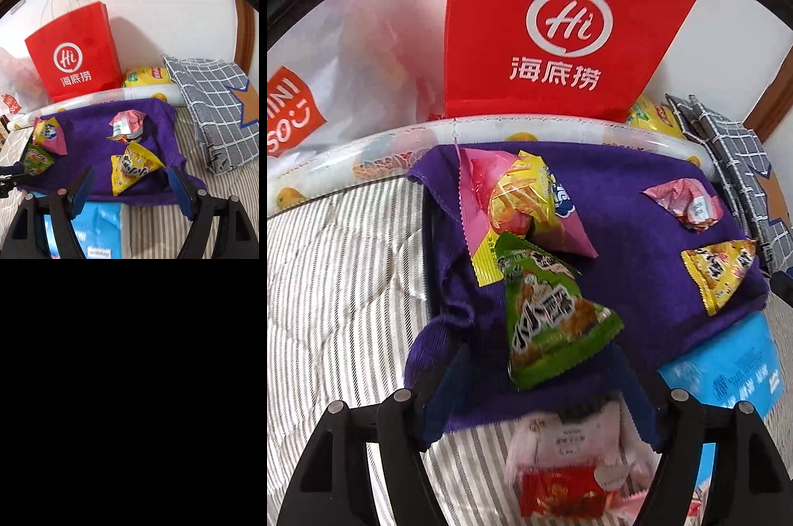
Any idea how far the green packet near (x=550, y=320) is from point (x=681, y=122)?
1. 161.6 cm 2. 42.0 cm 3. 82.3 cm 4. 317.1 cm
2. 42.0 cm
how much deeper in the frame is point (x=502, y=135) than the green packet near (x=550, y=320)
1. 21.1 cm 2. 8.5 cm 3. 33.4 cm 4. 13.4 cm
2. 8.5 cm
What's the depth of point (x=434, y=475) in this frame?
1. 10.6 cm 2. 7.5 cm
1. 10.6 cm
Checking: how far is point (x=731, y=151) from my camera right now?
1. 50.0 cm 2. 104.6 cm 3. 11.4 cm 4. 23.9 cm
4. 23.9 cm
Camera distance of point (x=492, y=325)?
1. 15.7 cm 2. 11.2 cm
1. 15.7 cm
